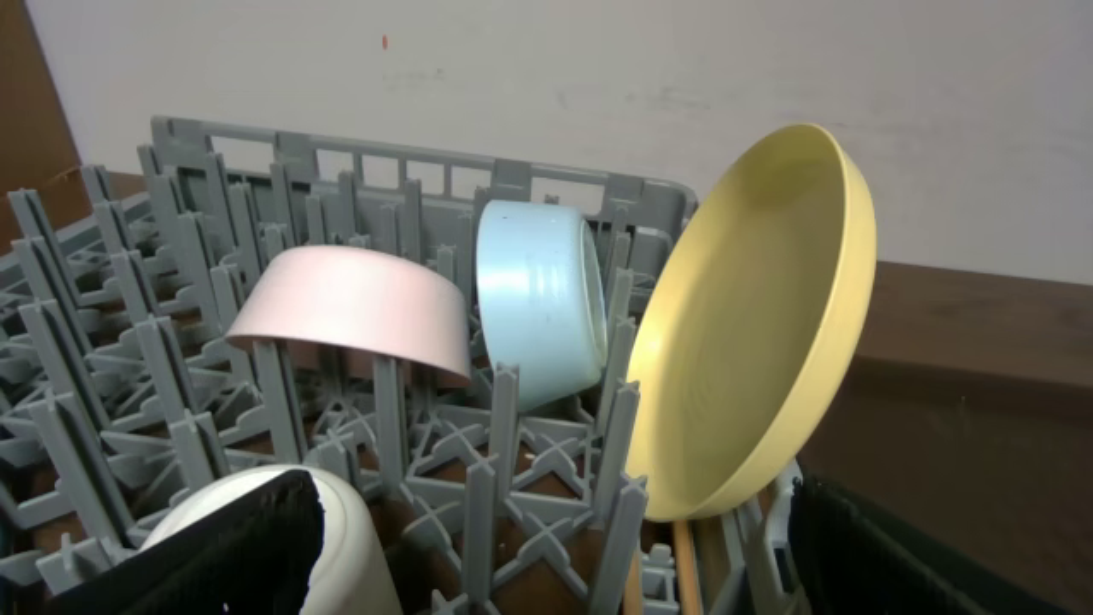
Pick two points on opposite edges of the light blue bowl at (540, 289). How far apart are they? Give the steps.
Physical size: about 10.4 cm
Edges: (527, 204), (555, 399)
Size in the image = sqrt((555 - 527)^2 + (399 - 204)^2) = 197 px
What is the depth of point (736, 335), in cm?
27.9
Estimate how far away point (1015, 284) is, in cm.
59.8
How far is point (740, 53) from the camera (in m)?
0.524
